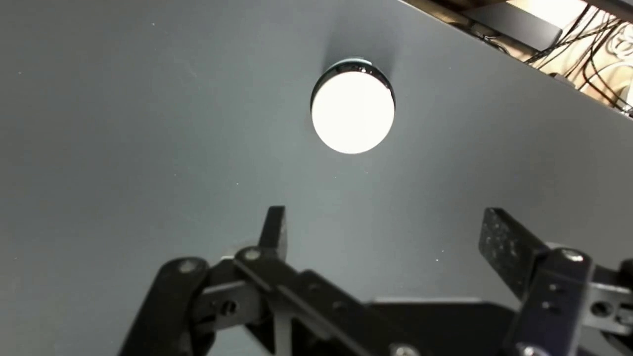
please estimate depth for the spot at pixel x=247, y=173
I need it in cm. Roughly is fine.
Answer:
roughly 40 cm
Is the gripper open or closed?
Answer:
The gripper is open, with its two fingers spread apart.
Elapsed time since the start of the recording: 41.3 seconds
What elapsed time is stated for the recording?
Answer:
41.3 seconds
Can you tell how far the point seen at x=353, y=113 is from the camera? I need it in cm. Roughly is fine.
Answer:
roughly 25 cm
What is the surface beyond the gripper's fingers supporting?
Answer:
A round object with a bright white top and a dark rim is resting on the grey surface.
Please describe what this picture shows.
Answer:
The picture shows a black robotic gripper above a dark grey tabletop that holds a round, white-topped object with a dark edge, with some cables visible beyond the table in the upper right corner.
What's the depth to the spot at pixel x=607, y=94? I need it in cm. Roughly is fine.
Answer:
roughly 108 cm
